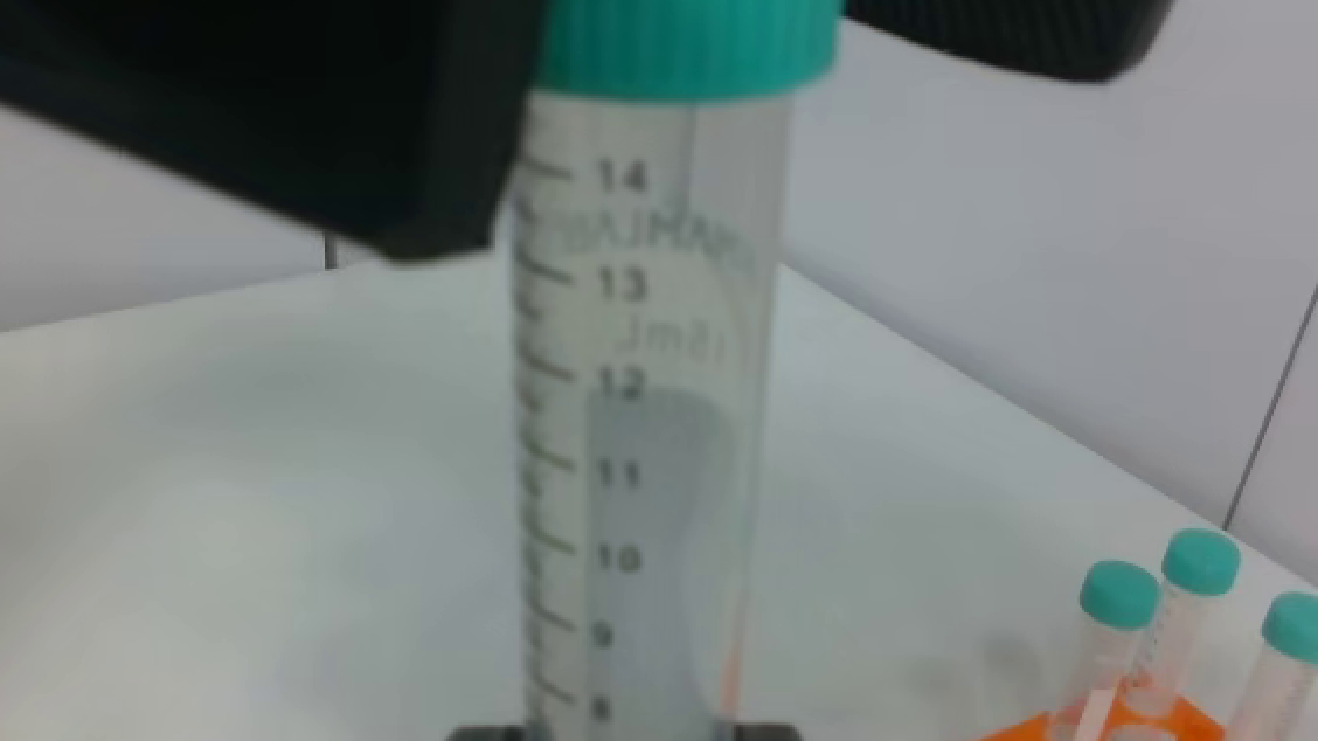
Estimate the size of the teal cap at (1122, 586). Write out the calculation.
Actual size ≈ 1.9 cm
Edge pixels: (1110, 624), (1130, 564)
Apparent size = √((1130 - 1110)² + (624 - 564)²) = 63 px
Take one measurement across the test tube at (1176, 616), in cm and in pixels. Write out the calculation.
Actual size ≈ 6.4 cm
Edge pixels: (1132, 710), (1216, 532)
Apparent size = √((1216 - 1132)² + (710 - 532)²) = 197 px
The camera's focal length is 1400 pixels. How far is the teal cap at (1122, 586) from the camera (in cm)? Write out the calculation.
Distance from the camera = focal length × actual size / apparent size = 1400 × 1.9 / 63 = 42.2 cm
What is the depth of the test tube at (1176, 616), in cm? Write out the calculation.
Distance from the camera = focal length × actual size / apparent size = 1400 × 6.4 / 197 = 45.5 cm
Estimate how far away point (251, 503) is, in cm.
61.8
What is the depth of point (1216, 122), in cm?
61.5
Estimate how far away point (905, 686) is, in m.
0.554
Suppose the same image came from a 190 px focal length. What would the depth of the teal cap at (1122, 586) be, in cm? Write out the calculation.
Distance from the camera = focal length × actual size / apparent size = 190 × 1.9 / 63 = 5.7 cm
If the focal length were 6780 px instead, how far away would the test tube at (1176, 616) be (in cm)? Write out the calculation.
Distance from the camera = focal length × actual size / apparent size = 6780 × 6.4 / 197 = 220.3 cm
